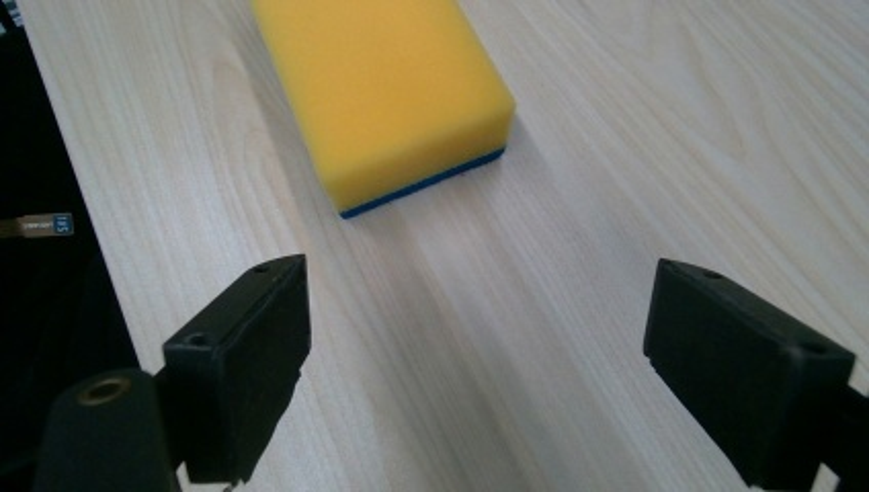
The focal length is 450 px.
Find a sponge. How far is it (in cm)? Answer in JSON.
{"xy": [380, 87], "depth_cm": 14.7}
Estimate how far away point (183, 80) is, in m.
0.190
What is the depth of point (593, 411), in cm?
15.1
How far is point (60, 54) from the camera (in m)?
0.194
